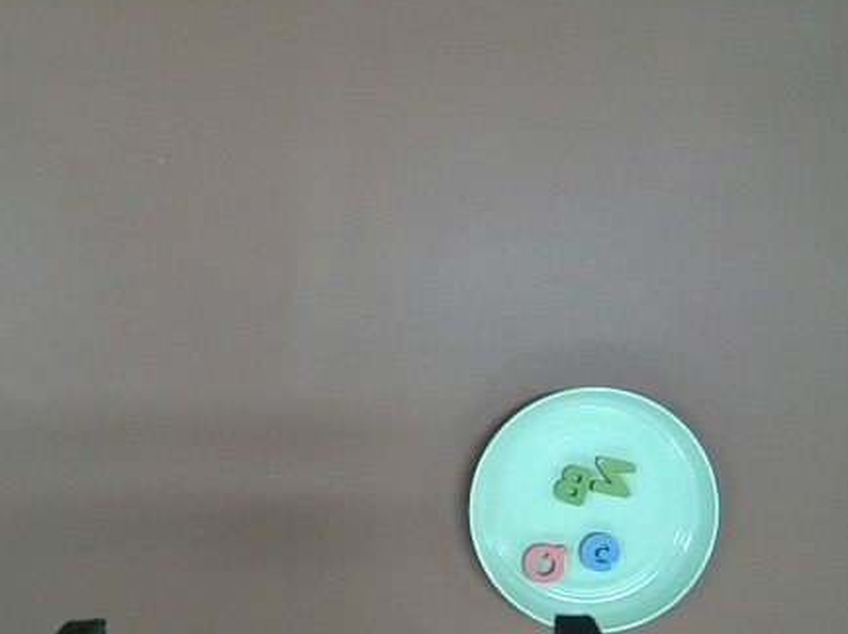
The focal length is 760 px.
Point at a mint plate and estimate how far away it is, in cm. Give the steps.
Position in the image: (594, 417)
Opposite edges: (468, 493), (719, 523)
Apparent size = √((719 − 468)² + (523 − 493)²) = 253 px
Actual size ≈ 20.4 cm
Distance = focal length × actual size / apparent size = 760 × 20.4 / 253 = 61.3 cm
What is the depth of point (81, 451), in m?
0.640
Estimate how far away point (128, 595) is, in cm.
64.2
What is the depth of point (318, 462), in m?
0.634
